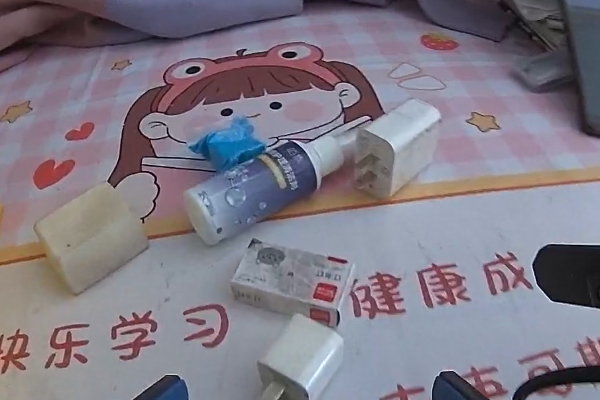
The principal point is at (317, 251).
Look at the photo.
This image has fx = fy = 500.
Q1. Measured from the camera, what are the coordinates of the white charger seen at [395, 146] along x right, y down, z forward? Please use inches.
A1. [1.7, -2.5, 10.3]

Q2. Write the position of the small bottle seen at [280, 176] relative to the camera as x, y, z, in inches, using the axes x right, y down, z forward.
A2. [-0.7, -1.8, 10.5]

